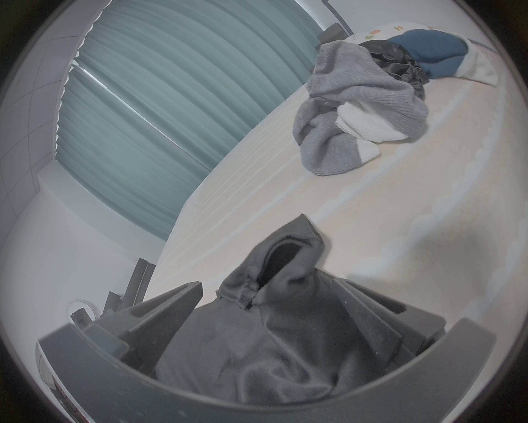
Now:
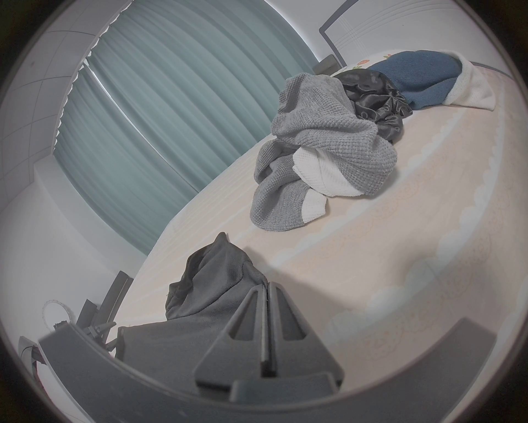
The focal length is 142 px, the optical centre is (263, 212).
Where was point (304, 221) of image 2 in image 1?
[363, 161]
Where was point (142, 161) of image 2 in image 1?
[150, 147]
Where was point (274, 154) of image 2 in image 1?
[314, 112]
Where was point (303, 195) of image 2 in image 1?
[355, 142]
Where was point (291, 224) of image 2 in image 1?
[351, 164]
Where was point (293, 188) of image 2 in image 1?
[342, 138]
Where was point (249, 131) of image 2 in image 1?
[258, 104]
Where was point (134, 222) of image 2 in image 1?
[149, 209]
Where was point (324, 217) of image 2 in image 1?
[378, 157]
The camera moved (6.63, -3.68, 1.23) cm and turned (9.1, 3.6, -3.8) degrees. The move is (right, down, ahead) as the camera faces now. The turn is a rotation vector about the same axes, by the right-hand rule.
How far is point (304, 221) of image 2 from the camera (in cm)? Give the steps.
Match in image 1: (363, 161)
Lens distortion: too large to triangulate
Depth by eye ≈ 13.7 cm
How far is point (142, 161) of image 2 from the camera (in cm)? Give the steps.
Match in image 1: (150, 147)
Lens distortion: too large to triangulate
Depth by eye ≈ 115.8 cm
